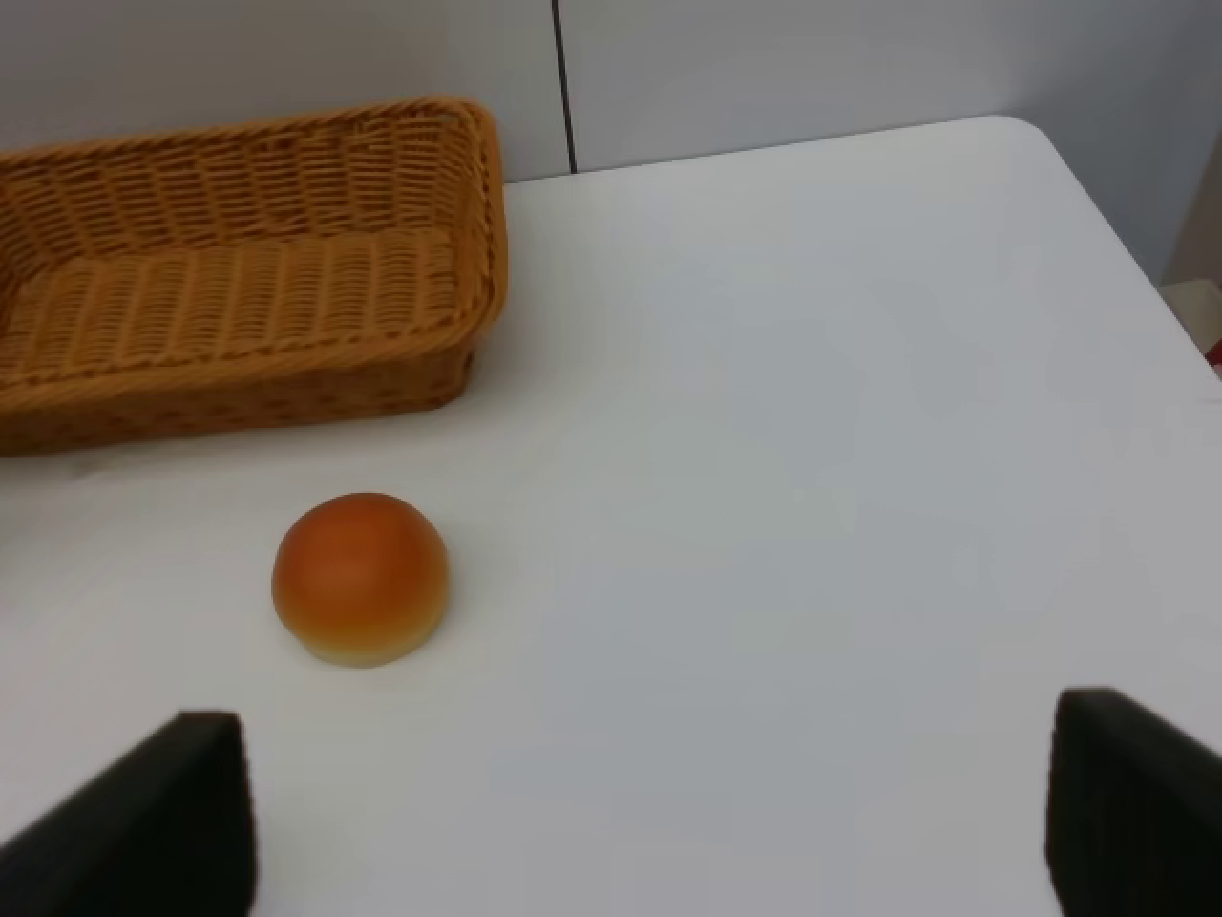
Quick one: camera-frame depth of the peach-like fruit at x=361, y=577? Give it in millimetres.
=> 422
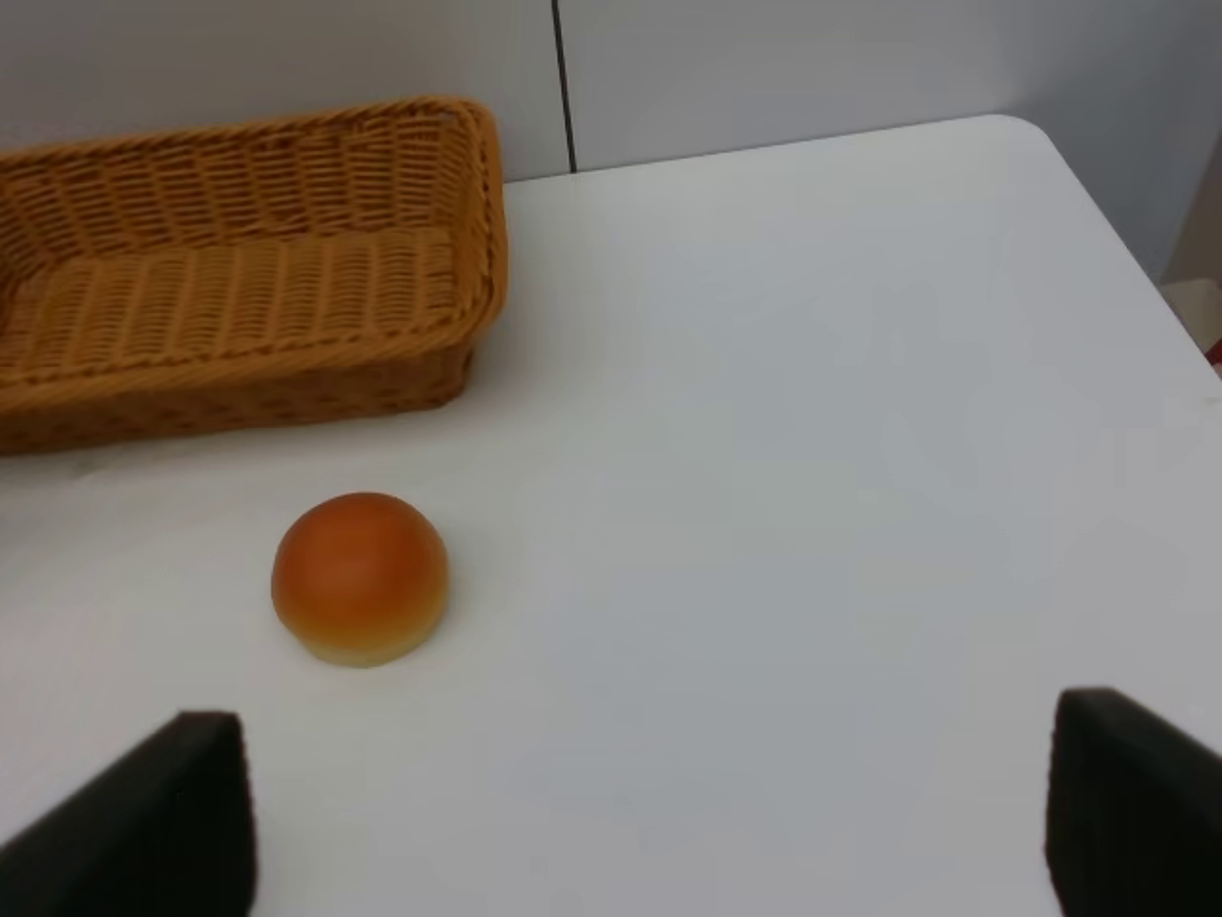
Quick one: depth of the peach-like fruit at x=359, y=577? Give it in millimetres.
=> 422
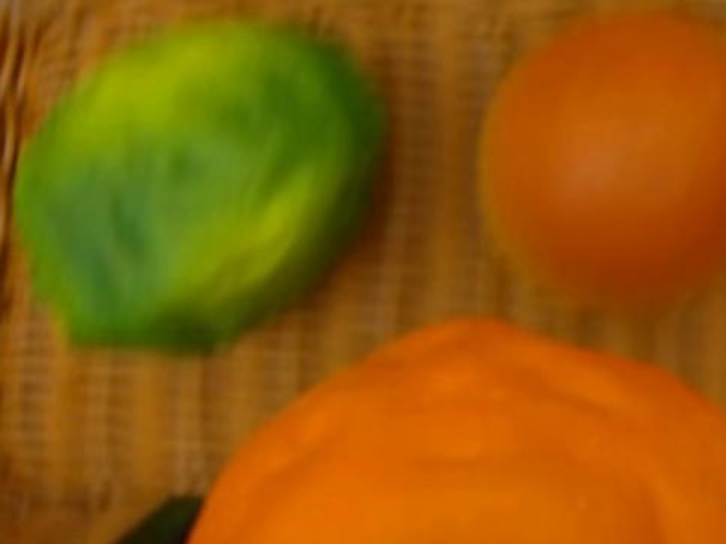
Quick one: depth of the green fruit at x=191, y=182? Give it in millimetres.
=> 175
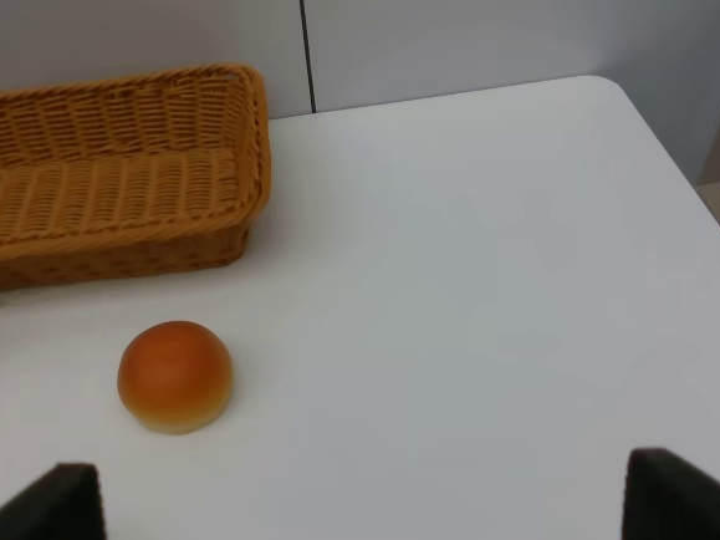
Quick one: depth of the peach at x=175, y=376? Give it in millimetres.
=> 422
